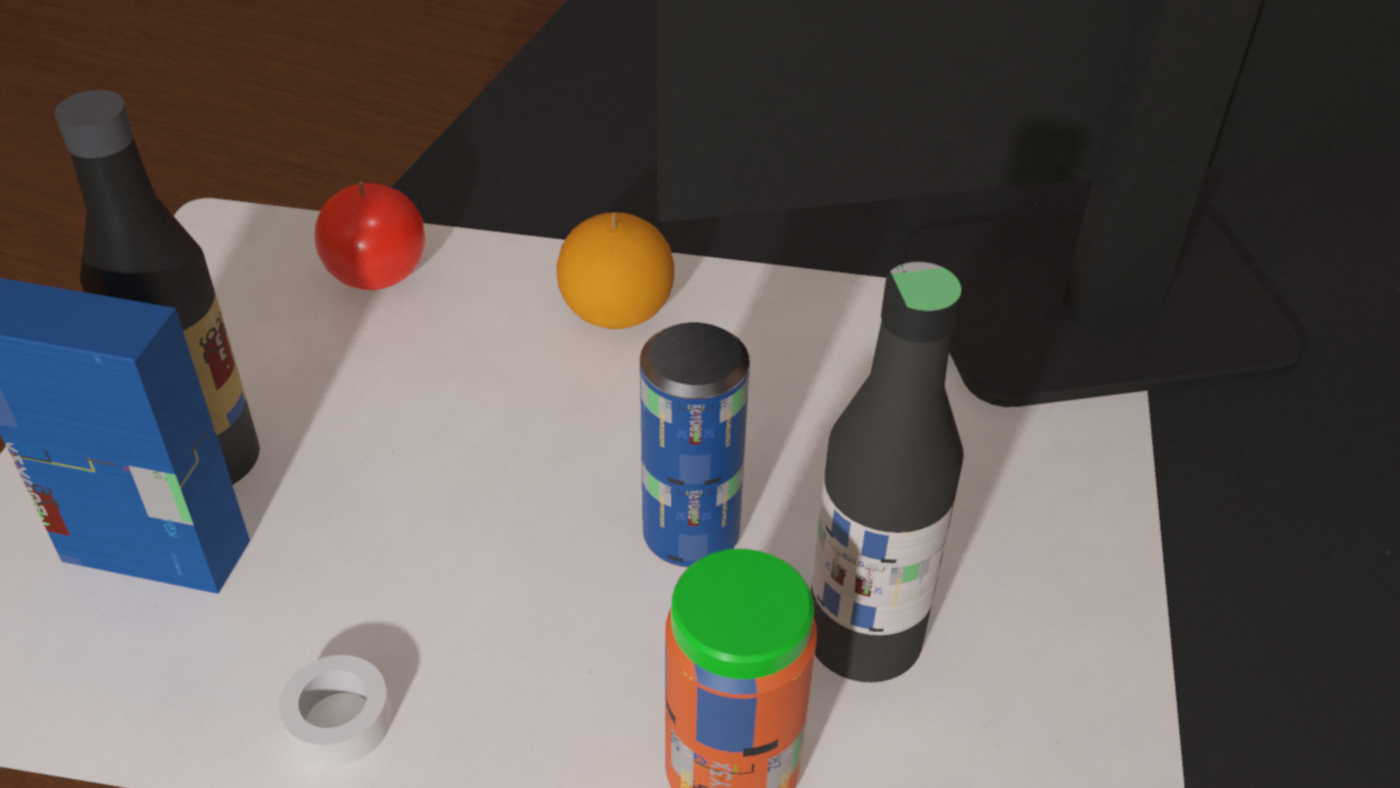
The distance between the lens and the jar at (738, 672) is 55.1 cm.
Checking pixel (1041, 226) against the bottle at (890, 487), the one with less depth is the bottle at (890, 487).
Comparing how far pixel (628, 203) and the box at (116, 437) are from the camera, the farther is pixel (628, 203).
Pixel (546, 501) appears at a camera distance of 77.5 cm.
